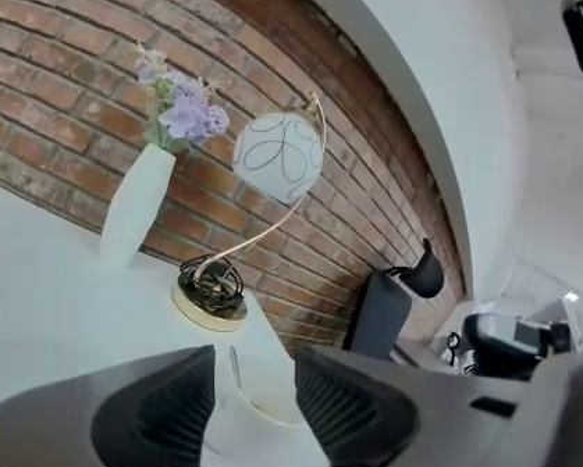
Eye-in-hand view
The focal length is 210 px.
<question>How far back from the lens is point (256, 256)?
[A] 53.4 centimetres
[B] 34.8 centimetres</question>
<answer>A</answer>
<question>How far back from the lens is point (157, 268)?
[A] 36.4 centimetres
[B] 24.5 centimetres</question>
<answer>A</answer>
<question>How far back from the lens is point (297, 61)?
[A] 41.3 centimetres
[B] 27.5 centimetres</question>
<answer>A</answer>
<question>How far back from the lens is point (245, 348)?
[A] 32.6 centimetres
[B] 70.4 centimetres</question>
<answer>A</answer>
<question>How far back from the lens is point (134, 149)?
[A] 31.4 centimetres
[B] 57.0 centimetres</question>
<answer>A</answer>
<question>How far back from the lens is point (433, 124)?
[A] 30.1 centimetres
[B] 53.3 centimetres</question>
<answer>B</answer>
